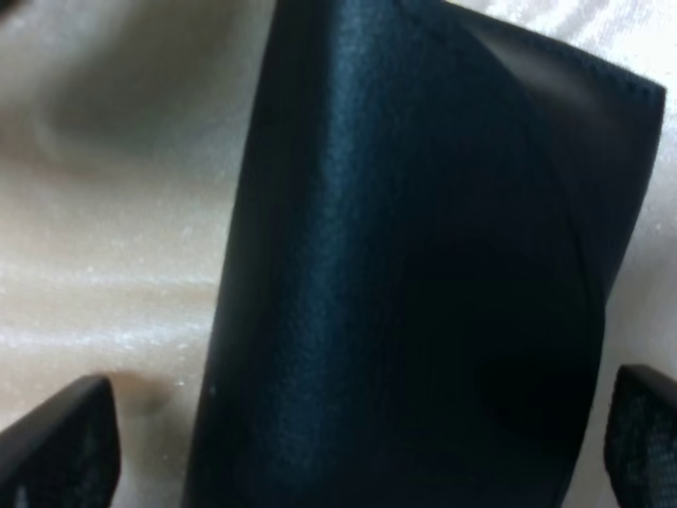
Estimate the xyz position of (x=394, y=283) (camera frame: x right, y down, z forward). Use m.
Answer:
(0.007, 0.004, 0.087)

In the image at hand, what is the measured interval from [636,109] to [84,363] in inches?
4.32

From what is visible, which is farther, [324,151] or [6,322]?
[6,322]

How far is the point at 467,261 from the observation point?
0.093 metres

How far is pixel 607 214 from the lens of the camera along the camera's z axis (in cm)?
11.2

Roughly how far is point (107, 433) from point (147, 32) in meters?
0.067

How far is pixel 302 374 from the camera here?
0.087 m

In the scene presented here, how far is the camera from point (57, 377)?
12.3 centimetres

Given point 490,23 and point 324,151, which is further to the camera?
point 490,23

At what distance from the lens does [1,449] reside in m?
0.086

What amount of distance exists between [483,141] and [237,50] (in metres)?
0.046

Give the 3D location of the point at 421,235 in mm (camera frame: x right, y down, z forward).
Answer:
(11, -3, 88)

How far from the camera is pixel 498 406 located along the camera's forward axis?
0.103 metres

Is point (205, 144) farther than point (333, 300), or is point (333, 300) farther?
point (205, 144)

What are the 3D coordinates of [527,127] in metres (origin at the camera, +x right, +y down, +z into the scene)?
(0.027, -0.018, 0.093)

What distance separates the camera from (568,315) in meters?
0.106

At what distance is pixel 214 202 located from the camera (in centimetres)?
11.7

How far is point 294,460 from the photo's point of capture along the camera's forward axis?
8.9cm

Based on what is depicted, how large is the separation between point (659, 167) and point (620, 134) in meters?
0.020

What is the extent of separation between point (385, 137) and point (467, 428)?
0.156 feet

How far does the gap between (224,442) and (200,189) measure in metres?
0.045
